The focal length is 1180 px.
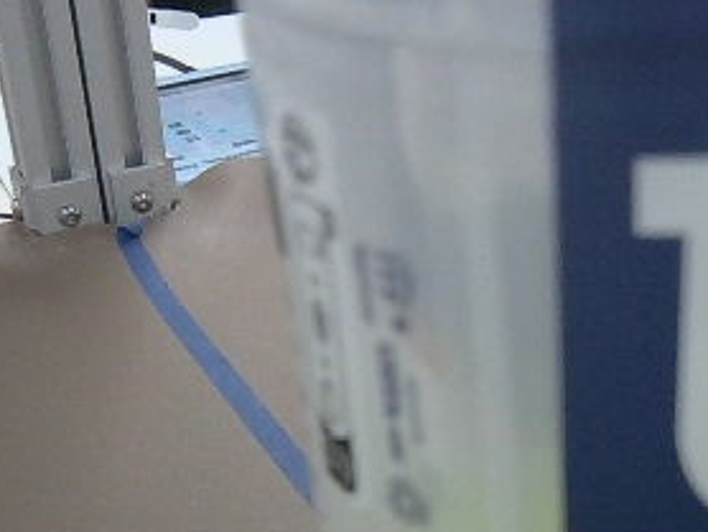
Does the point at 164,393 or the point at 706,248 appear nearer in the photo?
the point at 706,248

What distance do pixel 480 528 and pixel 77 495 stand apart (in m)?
0.29

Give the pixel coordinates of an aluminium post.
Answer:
[77,14]

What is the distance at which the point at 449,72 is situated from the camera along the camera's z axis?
0.09 m

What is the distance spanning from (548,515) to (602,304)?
0.02m

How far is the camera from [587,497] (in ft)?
0.32

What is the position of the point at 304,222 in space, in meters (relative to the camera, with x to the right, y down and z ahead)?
(-0.004, -0.004, 0.110)

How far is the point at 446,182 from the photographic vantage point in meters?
0.10

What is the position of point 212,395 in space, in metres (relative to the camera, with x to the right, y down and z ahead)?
(-0.050, 0.046, 0.417)

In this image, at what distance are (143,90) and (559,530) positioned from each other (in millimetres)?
452

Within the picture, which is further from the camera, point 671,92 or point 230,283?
point 230,283

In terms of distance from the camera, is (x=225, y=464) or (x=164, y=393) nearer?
(x=225, y=464)

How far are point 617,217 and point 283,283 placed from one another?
403 millimetres

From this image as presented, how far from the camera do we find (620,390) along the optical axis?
9.5cm

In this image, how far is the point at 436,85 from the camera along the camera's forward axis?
0.10 meters

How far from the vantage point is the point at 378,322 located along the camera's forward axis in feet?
0.34

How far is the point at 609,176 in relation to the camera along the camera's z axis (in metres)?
0.09

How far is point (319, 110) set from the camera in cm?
10.4
